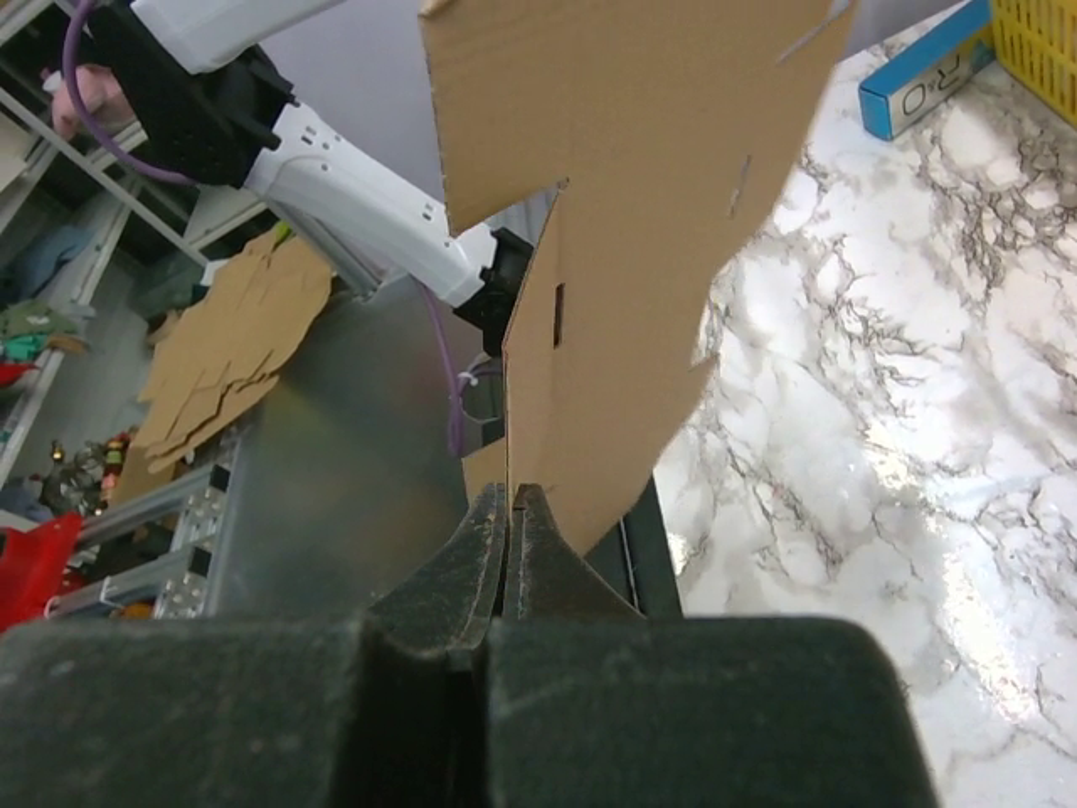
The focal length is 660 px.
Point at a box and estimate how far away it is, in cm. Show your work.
Location: (933, 68)
Opposite edges: (911, 44), (950, 95)
Span in the image = sqrt((950 - 911)^2 + (95 - 44)^2) = 64 px
Actual span: about 6.0 cm
Distance from the camera = focal length * actual span / span in the image = 660 * 6.0 / 64 = 61.9 cm
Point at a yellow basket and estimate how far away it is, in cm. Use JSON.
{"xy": [1034, 29], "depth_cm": 52.2}
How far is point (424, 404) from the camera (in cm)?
74.3
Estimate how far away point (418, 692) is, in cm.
4.7
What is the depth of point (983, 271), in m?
0.51
